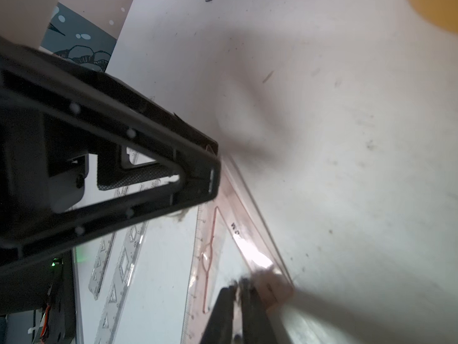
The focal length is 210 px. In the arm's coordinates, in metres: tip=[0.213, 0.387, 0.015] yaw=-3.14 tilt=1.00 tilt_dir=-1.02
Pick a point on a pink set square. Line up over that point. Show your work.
Pink set square: at (236, 231)
Spot straight below the gripper: (248, 294)
Offset right in the picture ≈ -0.008 m
Offset up in the picture ≈ 0.028 m
Picture right, in the arm's axes = (cos(yaw), sin(yaw)) = (cos(-3.14), sin(-3.14)) = (-1.000, -0.002)
Picture up, in the arm's axes = (-sin(yaw), cos(yaw)) = (0.002, -1.000)
Move = offset right * picture right + offset up * picture up = -0.008 * (-1.000, -0.002) + 0.028 * (0.002, -1.000) = (0.008, -0.028) m
Goal = tip + move = (0.213, 0.387) + (0.008, -0.028) = (0.221, 0.359) m
Distance to move = sqrt(0.008^2 + (-0.028)^2) = 0.029 m
Lined up to begin with (within 0.02 m)? 0.029 >= 0.02, so no
